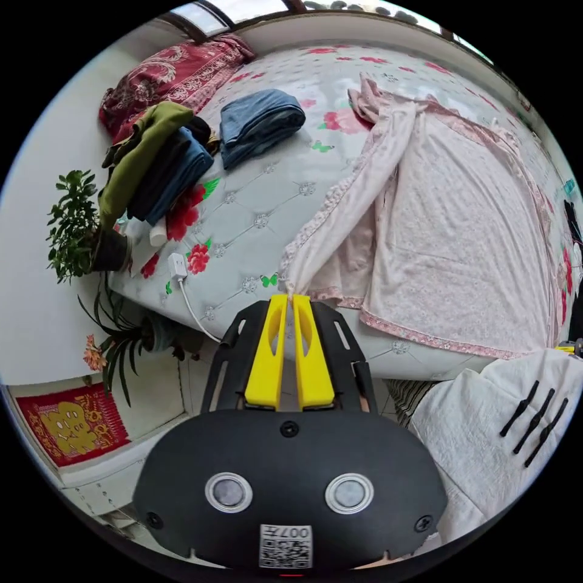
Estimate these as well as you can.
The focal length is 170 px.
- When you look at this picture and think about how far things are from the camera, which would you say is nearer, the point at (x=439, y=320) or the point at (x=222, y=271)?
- the point at (x=439, y=320)
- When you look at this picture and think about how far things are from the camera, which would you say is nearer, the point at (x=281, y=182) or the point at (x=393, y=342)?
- the point at (x=393, y=342)
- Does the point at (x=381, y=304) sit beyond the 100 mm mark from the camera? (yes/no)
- yes
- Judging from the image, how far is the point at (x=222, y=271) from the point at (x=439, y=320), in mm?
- 404 mm
